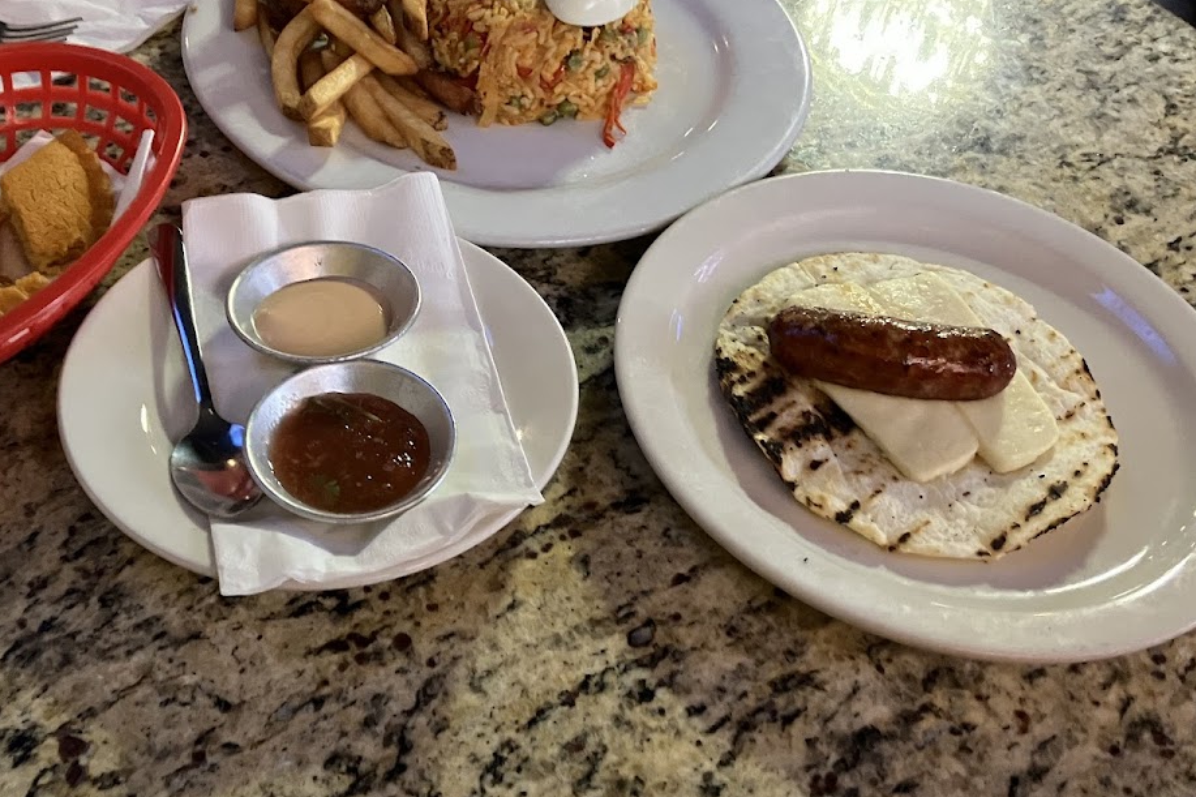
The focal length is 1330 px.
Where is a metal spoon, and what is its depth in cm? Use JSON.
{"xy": [213, 433], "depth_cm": 43.0}
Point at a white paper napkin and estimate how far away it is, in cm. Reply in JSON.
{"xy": [416, 351], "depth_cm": 45.6}
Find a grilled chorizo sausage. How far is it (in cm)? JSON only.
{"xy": [890, 352], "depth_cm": 44.5}
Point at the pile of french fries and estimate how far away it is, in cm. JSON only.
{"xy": [344, 24], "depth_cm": 56.3}
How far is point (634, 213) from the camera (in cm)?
53.1
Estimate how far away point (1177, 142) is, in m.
0.606
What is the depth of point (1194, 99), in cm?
63.1
